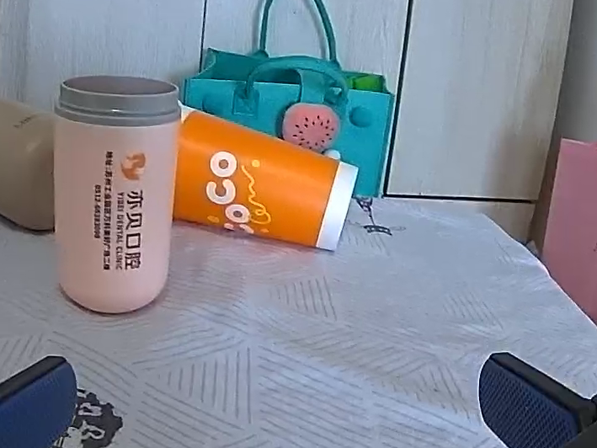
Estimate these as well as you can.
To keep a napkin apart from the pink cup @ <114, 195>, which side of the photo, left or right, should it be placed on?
right
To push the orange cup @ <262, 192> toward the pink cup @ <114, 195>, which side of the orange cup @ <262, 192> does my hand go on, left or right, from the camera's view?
right
